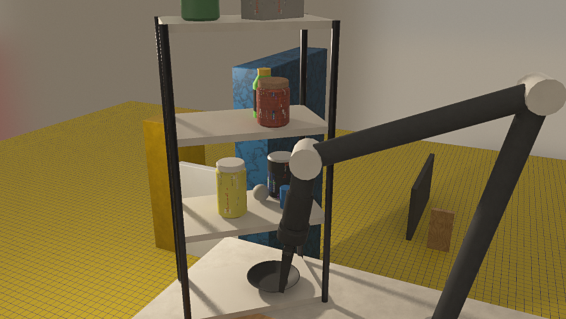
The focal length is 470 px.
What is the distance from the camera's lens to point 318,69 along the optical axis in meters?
2.366

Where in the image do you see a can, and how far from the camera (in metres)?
(278, 172), 1.189 metres

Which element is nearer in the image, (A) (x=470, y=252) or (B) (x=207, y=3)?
(A) (x=470, y=252)

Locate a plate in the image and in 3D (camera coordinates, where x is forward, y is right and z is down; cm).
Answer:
(270, 276), at (128.6, -3.5, 31.7)

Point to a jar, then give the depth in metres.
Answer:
(231, 187), 1.089 metres

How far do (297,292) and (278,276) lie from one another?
79mm

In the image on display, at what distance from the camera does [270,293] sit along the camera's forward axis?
122.0 centimetres

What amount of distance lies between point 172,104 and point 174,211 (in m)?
0.387

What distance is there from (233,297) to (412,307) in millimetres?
456

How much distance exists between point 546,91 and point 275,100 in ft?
1.670

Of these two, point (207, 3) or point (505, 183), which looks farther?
point (207, 3)

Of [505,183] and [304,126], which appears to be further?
[304,126]

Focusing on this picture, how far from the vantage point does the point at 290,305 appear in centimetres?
119.5

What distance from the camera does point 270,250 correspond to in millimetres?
1449

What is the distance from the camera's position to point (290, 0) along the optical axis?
1005 millimetres

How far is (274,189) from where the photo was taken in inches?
47.64

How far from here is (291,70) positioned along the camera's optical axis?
2070 mm

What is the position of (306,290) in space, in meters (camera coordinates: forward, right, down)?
(1.233, 0.060, 0.341)

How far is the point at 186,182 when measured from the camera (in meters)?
2.921

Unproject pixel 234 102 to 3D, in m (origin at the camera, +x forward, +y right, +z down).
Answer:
(1.970, -0.201, -0.235)
